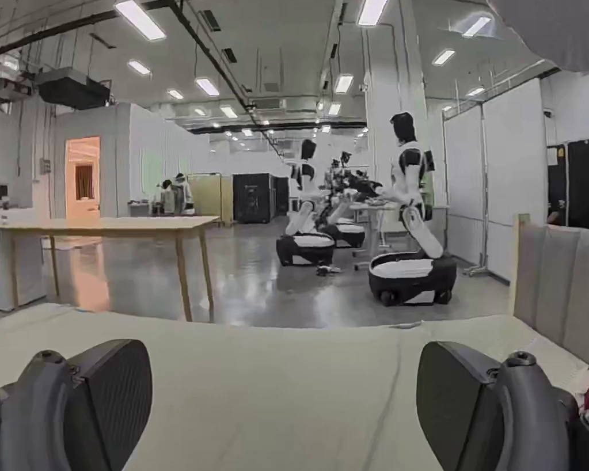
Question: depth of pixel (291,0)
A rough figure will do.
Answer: ~5.8m

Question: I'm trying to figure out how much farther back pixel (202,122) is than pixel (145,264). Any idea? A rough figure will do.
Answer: ~3.7m

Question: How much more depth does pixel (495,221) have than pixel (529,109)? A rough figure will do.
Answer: ~0.8m

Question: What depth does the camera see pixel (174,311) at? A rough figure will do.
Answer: ~2.6m

